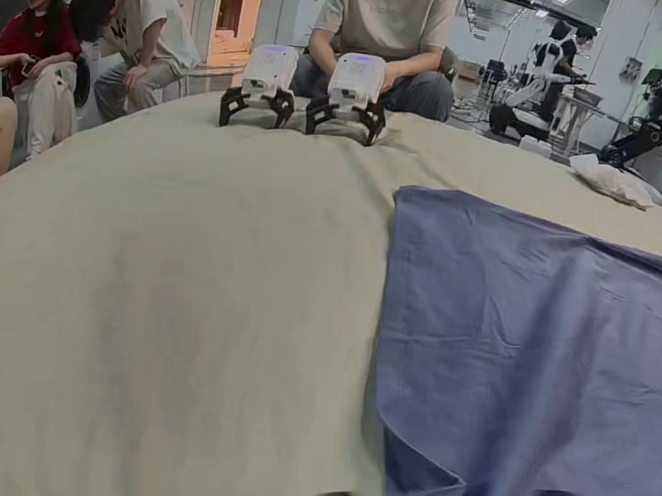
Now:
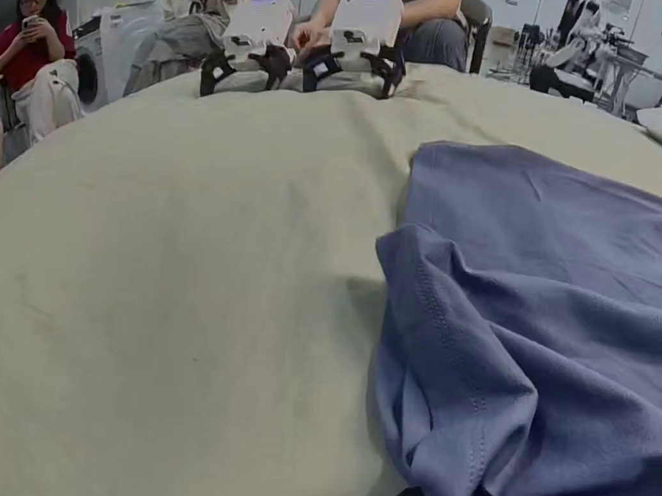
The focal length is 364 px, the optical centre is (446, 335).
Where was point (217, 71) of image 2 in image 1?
[233, 105]
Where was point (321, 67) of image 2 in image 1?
[320, 114]
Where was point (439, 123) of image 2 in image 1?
[411, 170]
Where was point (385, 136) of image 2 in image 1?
[373, 176]
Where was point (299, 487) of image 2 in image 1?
[356, 334]
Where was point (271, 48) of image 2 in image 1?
[280, 92]
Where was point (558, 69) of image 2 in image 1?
[517, 108]
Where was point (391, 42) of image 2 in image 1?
[374, 99]
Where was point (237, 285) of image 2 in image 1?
[308, 258]
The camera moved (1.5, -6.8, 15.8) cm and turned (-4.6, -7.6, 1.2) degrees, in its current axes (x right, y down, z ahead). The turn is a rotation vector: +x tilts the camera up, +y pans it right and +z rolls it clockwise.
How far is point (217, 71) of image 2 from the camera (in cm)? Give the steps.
In image 1: (233, 105)
Lens distortion: too large to triangulate
Depth ≈ 43.8 cm
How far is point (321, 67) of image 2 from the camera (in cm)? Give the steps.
In image 1: (320, 114)
Lens distortion: too large to triangulate
Depth ≈ 44.8 cm
